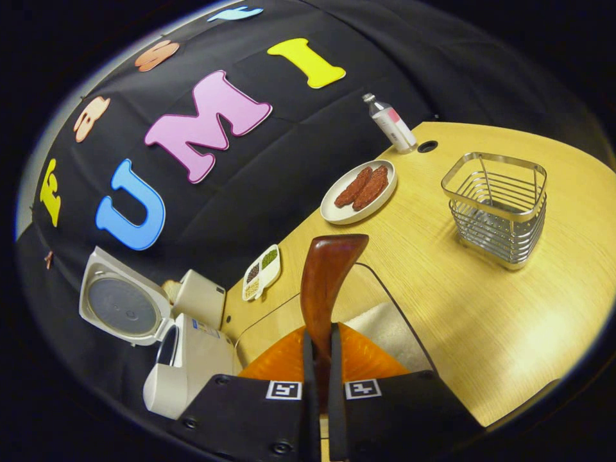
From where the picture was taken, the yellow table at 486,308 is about 128mm away.
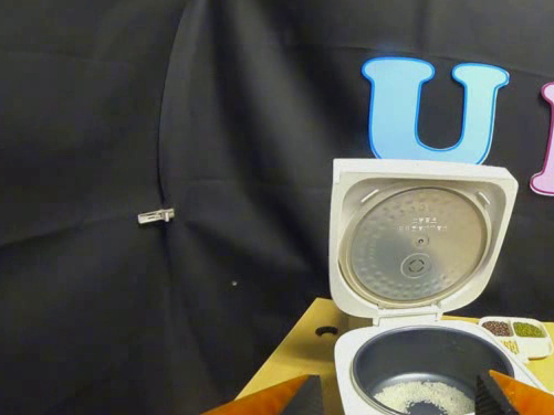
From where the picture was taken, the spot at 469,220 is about 399mm away.
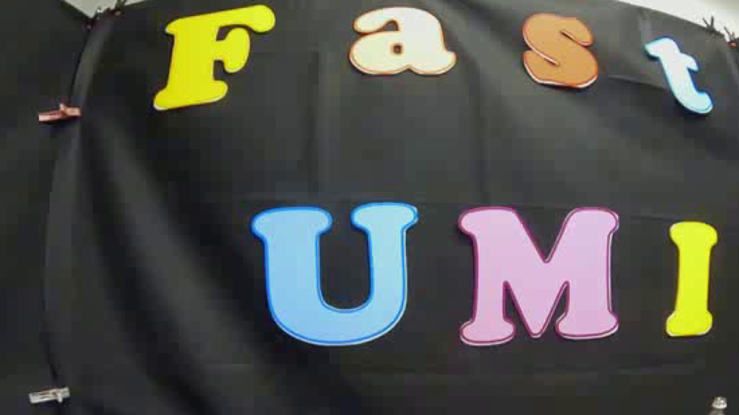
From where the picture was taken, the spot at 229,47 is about 921mm away.
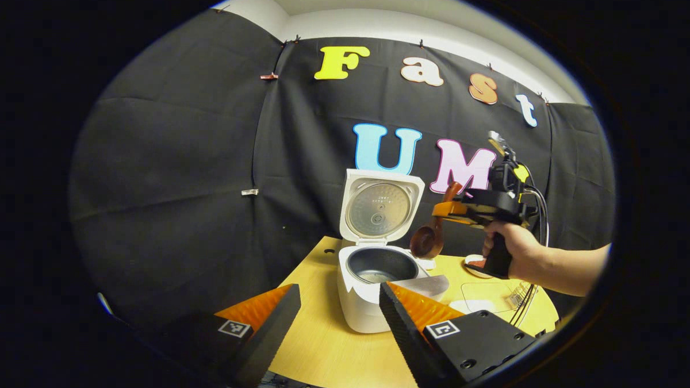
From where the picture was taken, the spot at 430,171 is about 826mm away.
